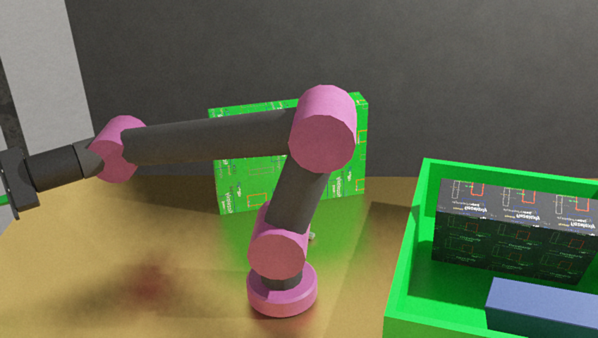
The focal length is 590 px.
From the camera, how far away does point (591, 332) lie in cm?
68.5

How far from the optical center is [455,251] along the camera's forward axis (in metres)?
0.936

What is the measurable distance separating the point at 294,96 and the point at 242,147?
652 millimetres

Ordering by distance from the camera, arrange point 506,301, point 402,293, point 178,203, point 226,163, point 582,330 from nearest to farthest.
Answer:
point 582,330, point 506,301, point 402,293, point 226,163, point 178,203

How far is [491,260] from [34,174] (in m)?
0.735

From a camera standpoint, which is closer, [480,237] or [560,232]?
[560,232]

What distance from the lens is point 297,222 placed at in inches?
32.04

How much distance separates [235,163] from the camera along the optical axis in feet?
3.479

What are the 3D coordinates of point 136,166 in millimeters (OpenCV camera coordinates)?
(-272, -4, 980)

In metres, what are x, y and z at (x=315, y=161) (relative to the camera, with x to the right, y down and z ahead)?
(0.021, -0.009, 0.742)

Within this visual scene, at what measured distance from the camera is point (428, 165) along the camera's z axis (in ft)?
3.352

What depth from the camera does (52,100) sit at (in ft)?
11.185

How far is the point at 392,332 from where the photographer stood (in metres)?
0.727

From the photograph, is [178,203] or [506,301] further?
[178,203]

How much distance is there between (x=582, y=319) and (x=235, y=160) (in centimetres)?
61.2

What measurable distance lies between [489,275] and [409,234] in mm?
191

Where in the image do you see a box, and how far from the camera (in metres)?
(515,231), 0.838 metres

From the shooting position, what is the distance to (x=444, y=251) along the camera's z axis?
0.944 metres
